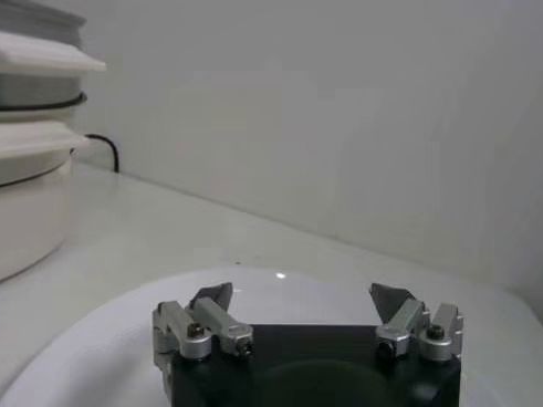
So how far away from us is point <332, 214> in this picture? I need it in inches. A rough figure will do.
21

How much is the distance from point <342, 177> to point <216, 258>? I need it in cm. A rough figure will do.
21

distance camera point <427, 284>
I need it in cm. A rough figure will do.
46

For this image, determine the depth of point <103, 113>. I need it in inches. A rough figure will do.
24

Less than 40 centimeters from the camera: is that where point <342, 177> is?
no

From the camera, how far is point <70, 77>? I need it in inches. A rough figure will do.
13

